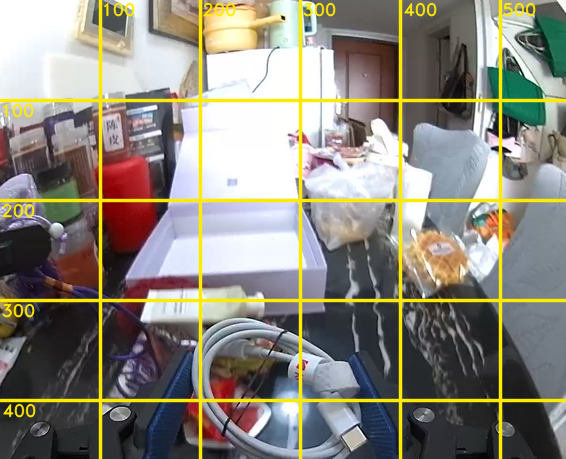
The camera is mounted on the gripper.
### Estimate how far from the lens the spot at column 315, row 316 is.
Approximately 31.7cm.

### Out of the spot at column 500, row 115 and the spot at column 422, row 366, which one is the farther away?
The spot at column 500, row 115.

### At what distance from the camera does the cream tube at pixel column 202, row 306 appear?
Approximately 22.9cm.

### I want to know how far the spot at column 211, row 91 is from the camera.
Approximately 73.3cm.

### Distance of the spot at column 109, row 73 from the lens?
Approximately 59.6cm.

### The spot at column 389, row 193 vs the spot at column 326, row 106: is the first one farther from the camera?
No.

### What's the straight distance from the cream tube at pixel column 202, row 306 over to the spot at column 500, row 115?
Approximately 212.4cm.

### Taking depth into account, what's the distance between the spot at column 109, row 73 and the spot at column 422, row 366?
Approximately 87.6cm.

